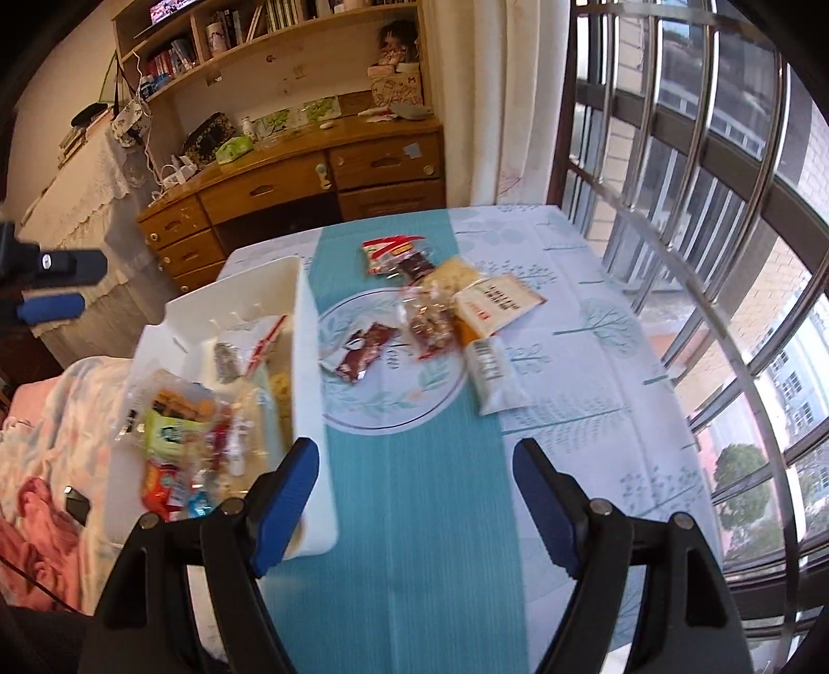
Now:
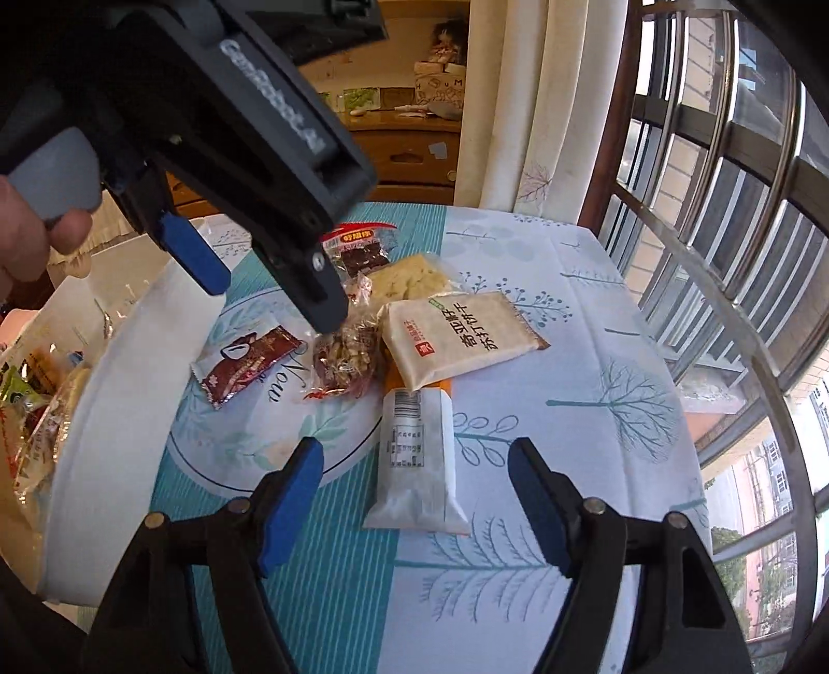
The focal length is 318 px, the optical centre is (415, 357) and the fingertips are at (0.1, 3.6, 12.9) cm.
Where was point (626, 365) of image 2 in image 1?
[597, 303]
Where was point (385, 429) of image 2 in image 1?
[473, 364]
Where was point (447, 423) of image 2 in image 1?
[505, 354]
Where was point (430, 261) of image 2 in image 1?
[462, 261]
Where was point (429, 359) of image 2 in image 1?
[488, 320]
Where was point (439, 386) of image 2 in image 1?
[495, 335]
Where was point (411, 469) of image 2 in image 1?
[497, 379]
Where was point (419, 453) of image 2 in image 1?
[498, 370]
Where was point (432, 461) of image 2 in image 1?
[506, 373]
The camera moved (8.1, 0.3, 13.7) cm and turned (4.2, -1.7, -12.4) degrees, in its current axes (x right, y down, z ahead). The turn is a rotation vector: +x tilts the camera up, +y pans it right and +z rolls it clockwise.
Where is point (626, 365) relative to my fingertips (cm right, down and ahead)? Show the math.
In image 1: (597, 303)
Lens distortion: too large to triangulate
Depth by eye ≈ 22.7 cm
Right of the camera ≈ 17.9 cm
Down from the camera ≈ 0.7 cm
Offset = (right, down, depth) − fingertips = (17.9, 0.7, 22.7) − (0.1, 3.6, 12.9) = (17.8, -2.9, 9.8) cm
Between the fingers? no
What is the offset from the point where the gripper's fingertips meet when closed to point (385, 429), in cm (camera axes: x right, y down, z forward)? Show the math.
In image 1: (473, 364)
Lens distortion: small
Corrected for the turn = (473, 364) rotated by (-4.2, 1.7, 12.4) degrees = (478, 401)
Parallax in x = 478 − 385 = 93 px
Pixels from centre = 478 − 415 = 63 px
Depth = (focal length × move right − pixels from centre × move ahead) ÷ parallax = (318 × 8.1 − 63 × 13.7) ÷ 93 = (2575.8 − 863.1) ÷ 93 = 1712.7 ÷ 93 = 18.4 cm
Right of the camera = (x − centre x) × depth ÷ focal length = (385 − 415) × 18.4 ÷ 318 = -1.7 cm
Down from the camera = (y − centre y) × depth ÷ focal length = (429 − 357) × 18.4 ÷ 318 = 4.2 cm
Offset = (right, down, depth) − fingertips = (-1.7, 4.2, 18.4) − (0.1, 3.6, 12.9) = (-1.8, 0.6, 5.5) cm
Between the fingers? no
